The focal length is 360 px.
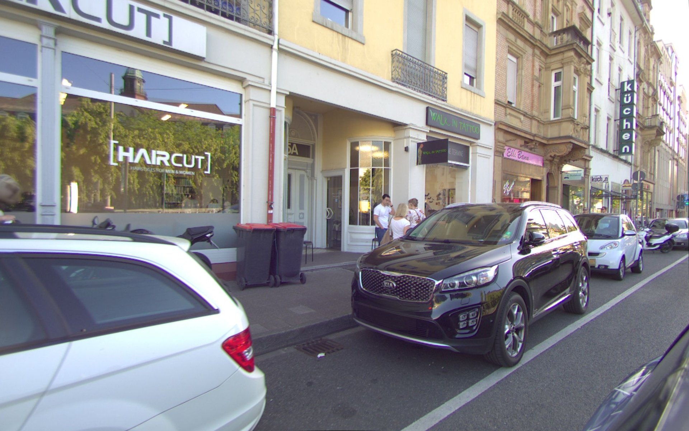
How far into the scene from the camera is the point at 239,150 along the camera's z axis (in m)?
6.82

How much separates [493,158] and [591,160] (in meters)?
11.4

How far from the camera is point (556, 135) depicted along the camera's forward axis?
50.4 ft

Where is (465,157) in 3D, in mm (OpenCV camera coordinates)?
(4301, -1753, 12168)

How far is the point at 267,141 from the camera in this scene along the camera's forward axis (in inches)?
273

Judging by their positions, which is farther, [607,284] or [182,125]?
[182,125]

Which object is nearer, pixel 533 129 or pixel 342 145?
pixel 342 145

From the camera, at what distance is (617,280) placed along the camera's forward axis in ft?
26.3

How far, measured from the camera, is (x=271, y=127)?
22.6 ft

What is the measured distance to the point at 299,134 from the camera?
10711mm

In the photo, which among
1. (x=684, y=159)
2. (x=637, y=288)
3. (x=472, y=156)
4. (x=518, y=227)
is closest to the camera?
(x=518, y=227)

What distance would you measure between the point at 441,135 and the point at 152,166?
865 centimetres

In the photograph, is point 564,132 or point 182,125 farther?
point 564,132

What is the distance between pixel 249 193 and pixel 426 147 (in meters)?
5.27

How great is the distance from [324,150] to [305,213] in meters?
2.02

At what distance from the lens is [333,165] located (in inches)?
424

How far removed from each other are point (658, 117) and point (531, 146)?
79.7 ft

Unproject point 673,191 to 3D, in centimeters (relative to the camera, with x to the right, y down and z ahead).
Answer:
(3869, -224, 4132)

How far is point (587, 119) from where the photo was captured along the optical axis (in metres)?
16.3

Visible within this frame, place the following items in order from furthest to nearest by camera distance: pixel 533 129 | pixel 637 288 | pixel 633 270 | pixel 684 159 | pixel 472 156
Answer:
pixel 684 159 > pixel 533 129 > pixel 472 156 > pixel 633 270 > pixel 637 288

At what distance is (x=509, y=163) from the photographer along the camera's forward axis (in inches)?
529

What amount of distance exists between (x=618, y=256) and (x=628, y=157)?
76.5 feet

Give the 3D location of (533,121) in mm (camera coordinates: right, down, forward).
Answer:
(8132, -3629, 14996)
